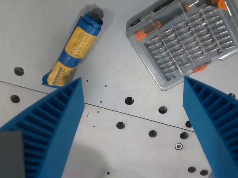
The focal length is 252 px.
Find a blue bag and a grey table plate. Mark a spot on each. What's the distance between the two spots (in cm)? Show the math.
Blue bag: at (76, 47), depth ~ 41.6 cm
Grey table plate: at (125, 74), depth ~ 47.5 cm
Offset in the image plane ~ 8.9 cm
Depth offset = 47.5 - 41.6 = 5.9 cm
Total distance = sqrt(offset in the image plane**2 + depth offset**2) = sqrt(8.9**2 + 5.9**2) = 10.7 cm
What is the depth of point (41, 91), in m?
0.493
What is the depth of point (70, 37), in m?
0.420
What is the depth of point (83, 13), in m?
0.423
